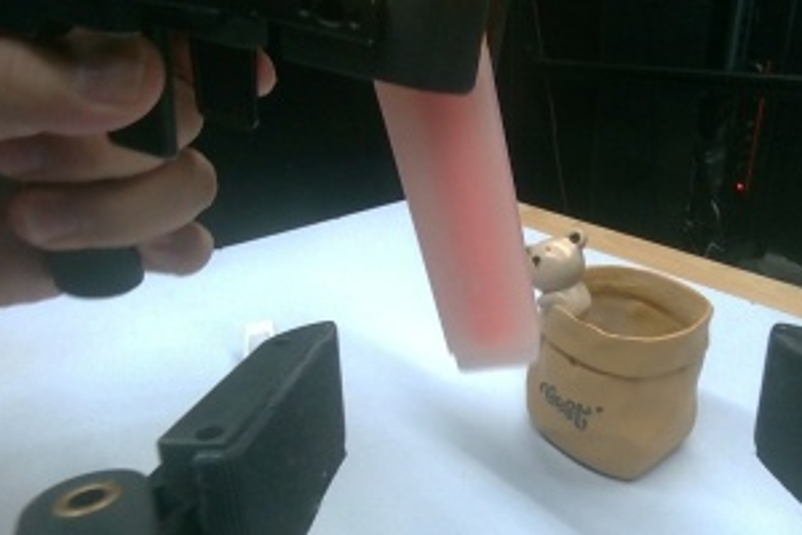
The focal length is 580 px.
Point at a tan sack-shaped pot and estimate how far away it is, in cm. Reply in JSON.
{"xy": [616, 383], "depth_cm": 24.6}
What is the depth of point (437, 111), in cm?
13.1
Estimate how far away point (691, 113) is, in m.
1.47
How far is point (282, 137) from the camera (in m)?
0.97
